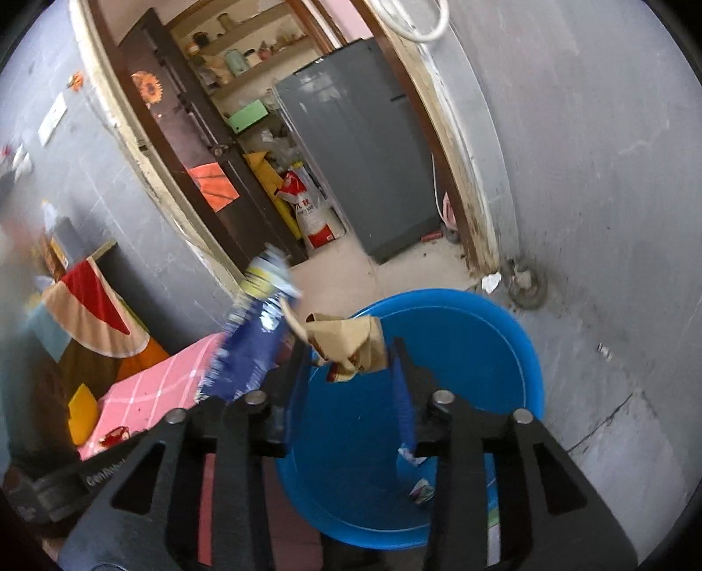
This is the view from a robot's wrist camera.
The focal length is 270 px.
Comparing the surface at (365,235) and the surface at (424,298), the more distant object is the surface at (365,235).
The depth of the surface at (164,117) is 101 cm.
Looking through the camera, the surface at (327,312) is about 110 cm away.
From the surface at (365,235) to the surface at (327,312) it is 35 cm.
